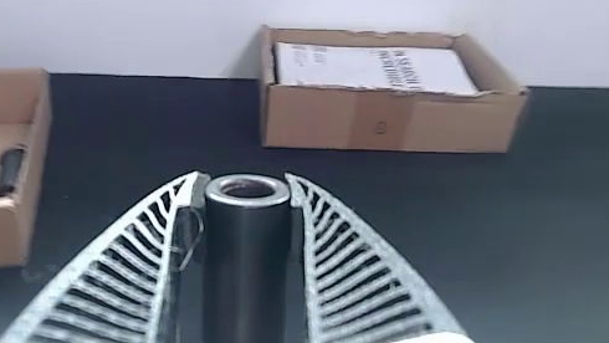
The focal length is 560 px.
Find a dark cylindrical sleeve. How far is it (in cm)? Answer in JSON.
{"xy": [246, 267], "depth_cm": 12.2}
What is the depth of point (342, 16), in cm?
48.9
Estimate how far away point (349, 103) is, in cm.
40.3
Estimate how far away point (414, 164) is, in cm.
41.0
